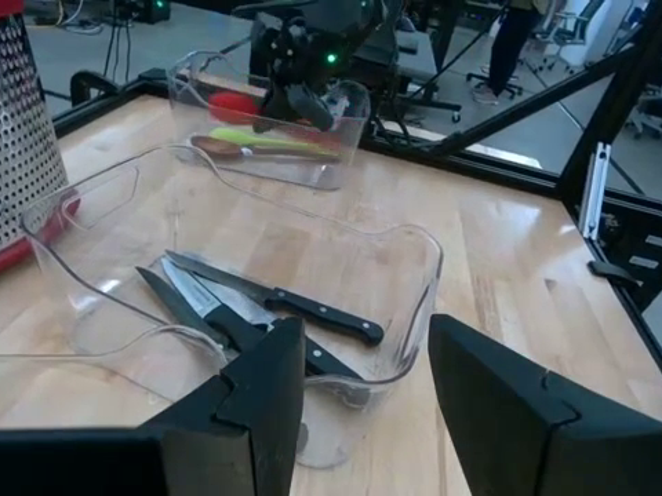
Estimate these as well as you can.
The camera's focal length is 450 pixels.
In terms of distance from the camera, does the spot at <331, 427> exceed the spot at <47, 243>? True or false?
False

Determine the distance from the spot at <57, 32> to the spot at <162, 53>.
106.3 centimetres

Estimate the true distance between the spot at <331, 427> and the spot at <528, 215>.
47.8 centimetres

